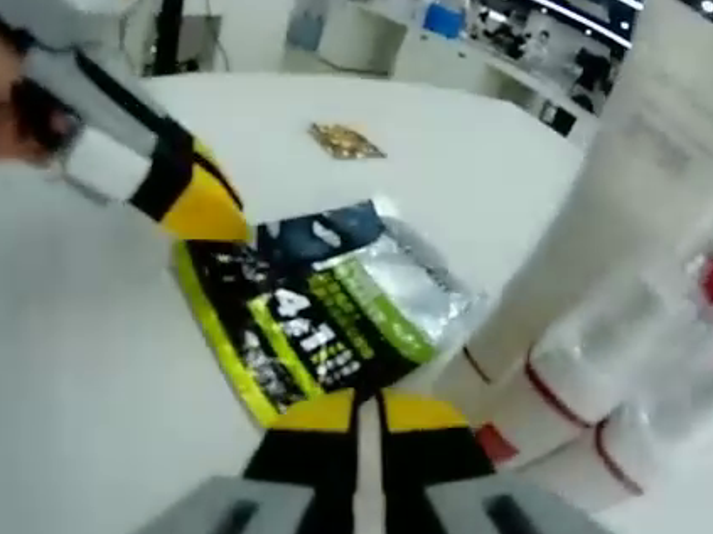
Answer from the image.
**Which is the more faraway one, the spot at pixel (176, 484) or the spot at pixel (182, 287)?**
spot at pixel (182, 287)

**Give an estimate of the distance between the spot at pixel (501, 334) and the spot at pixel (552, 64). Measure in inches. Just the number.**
175.7

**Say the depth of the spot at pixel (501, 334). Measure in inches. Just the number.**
4.7

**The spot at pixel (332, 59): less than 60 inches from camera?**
No

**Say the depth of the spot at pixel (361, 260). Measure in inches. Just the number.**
8.3

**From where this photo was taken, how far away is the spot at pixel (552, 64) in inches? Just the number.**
125.2

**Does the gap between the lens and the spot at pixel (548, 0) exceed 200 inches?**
No

